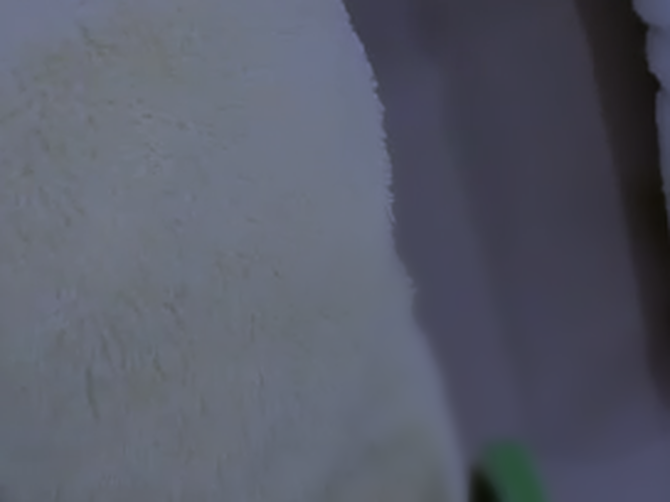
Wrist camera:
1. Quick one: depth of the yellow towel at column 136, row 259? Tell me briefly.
The camera is 11.3 cm from the yellow towel at column 136, row 259.
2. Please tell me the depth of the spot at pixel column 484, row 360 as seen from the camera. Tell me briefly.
23.6 cm from the camera.
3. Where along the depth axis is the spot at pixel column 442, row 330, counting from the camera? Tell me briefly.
22.6 cm from the camera.
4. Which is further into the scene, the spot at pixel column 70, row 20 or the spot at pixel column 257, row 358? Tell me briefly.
My answer is the spot at pixel column 257, row 358.
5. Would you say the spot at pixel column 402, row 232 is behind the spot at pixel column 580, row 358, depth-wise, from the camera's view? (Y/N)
N
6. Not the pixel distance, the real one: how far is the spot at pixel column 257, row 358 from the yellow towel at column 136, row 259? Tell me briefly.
Around 2.3 cm, point to point.
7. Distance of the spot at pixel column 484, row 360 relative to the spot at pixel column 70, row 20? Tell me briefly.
~16.3 cm
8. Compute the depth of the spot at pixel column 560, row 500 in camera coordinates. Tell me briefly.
The spot at pixel column 560, row 500 sits about 26.6 cm away.
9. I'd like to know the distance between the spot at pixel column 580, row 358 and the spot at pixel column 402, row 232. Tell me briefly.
7.9 cm
